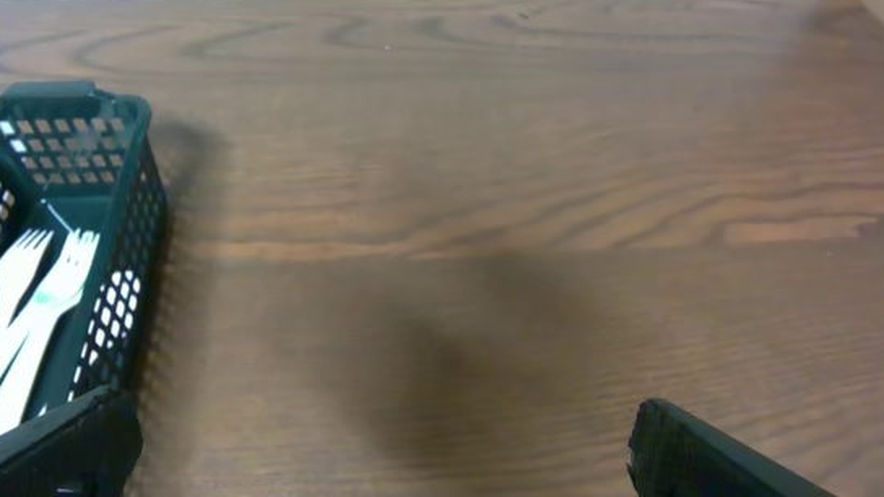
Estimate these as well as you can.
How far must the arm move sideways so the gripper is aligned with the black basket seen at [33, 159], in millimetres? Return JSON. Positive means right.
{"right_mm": -242}
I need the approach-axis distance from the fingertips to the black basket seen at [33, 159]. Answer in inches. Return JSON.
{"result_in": 11.0}
